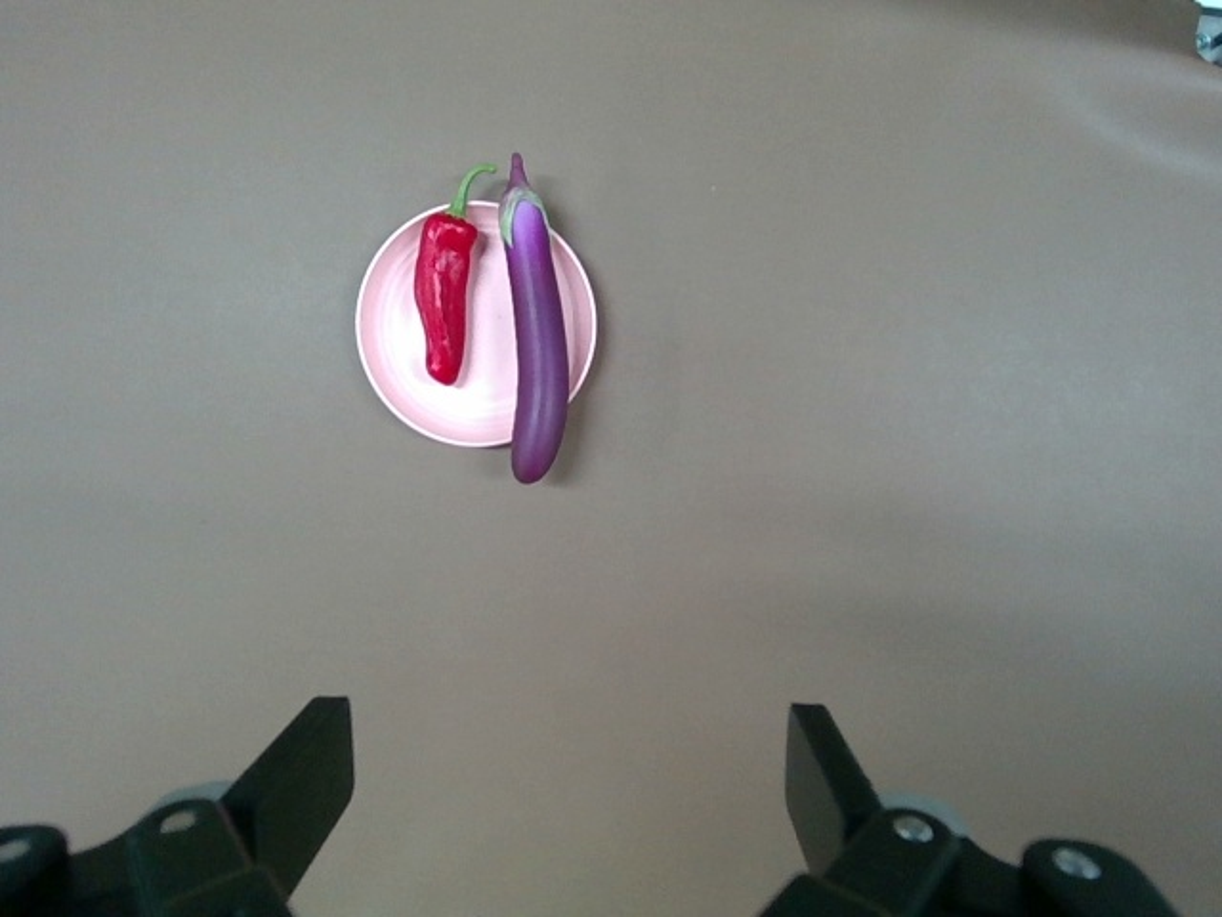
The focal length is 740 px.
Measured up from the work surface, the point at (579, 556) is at 0 millimetres.
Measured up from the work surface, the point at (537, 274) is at 70 millimetres.
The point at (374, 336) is 16 millimetres above the work surface.
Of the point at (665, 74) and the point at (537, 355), the point at (665, 74) is lower.
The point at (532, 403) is 69 millimetres above the work surface.
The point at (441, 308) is 37 millimetres above the work surface.
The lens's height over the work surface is 630 millimetres.
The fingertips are 471 millimetres off the work surface.
